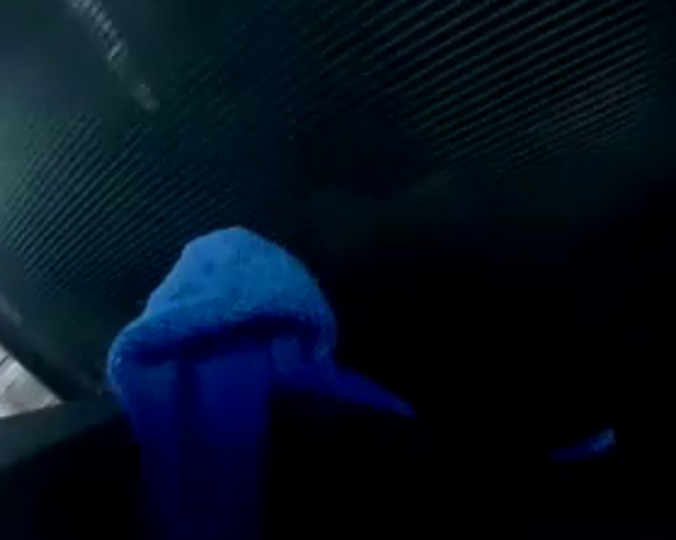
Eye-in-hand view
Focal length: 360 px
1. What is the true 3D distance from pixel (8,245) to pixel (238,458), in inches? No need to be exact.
Approx. 8 inches.
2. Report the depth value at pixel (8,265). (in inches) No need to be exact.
Approx. 7 inches.
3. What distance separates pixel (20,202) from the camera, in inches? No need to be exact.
Approx. 6 inches.
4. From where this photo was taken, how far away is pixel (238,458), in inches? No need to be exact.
Approx. 3 inches.
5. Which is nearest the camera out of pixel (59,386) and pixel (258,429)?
Pixel (258,429).
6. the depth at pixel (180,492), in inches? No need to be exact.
Approx. 3 inches.
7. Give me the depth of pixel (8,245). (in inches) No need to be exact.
Approx. 6 inches.
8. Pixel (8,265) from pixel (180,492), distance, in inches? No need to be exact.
Approx. 8 inches.
